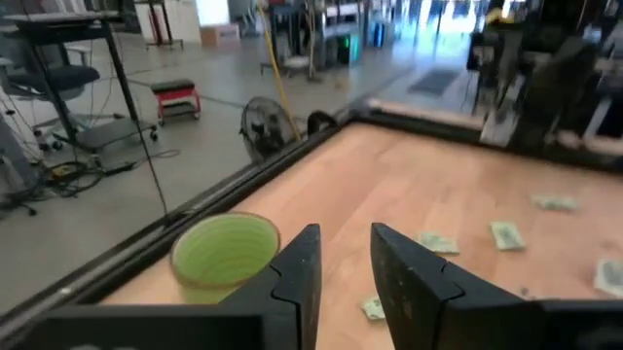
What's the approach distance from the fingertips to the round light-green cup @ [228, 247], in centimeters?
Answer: 15.2
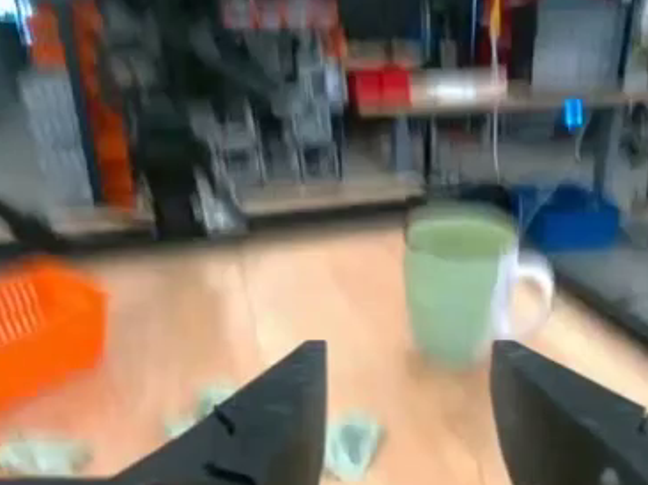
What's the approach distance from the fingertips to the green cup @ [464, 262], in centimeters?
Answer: 28.7
